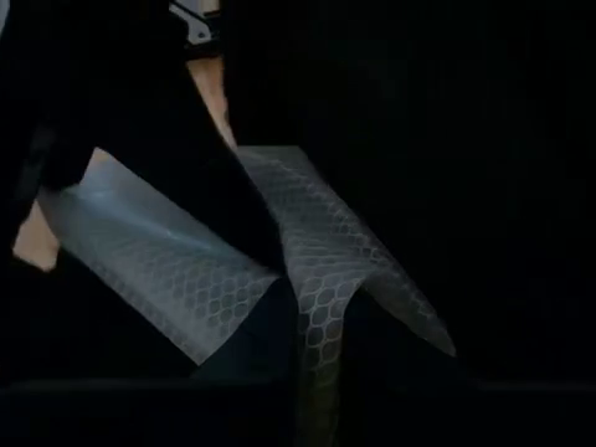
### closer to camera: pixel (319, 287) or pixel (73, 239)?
pixel (319, 287)

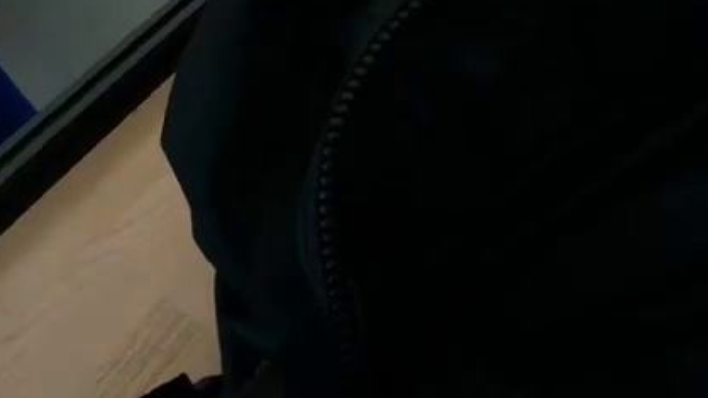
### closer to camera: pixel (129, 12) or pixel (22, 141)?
pixel (22, 141)

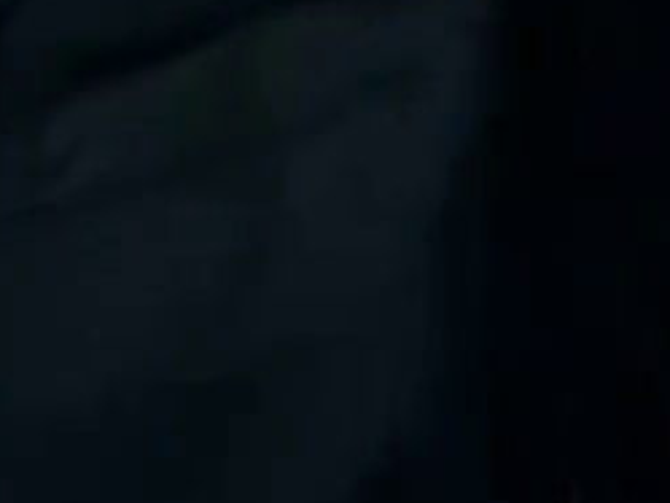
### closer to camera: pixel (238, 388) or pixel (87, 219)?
pixel (238, 388)

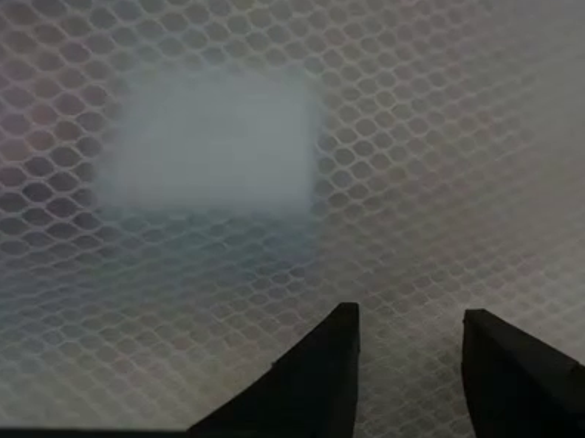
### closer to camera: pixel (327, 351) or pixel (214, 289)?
pixel (327, 351)

